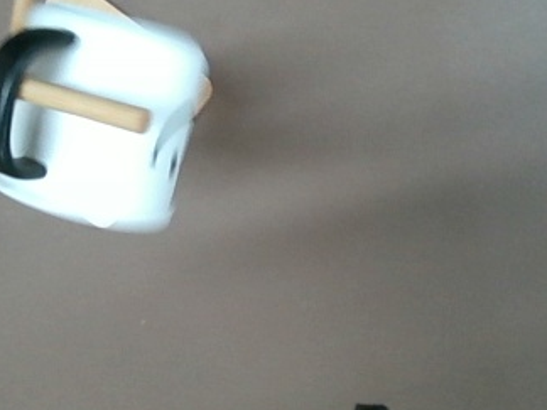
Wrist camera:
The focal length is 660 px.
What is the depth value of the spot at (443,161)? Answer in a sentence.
Measured from the camera, the spot at (443,161) is 59 cm away.
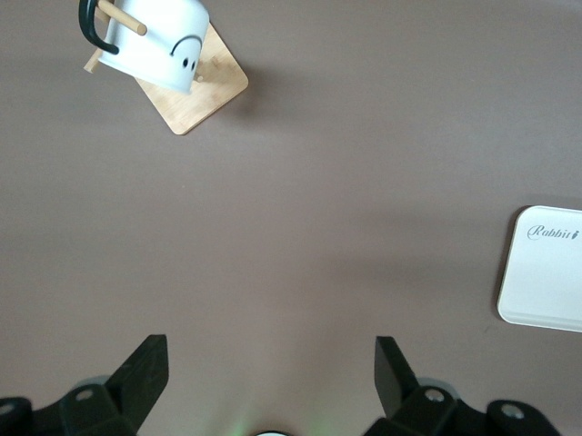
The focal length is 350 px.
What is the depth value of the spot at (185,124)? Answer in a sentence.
Measured from the camera, the spot at (185,124) is 62 cm away.
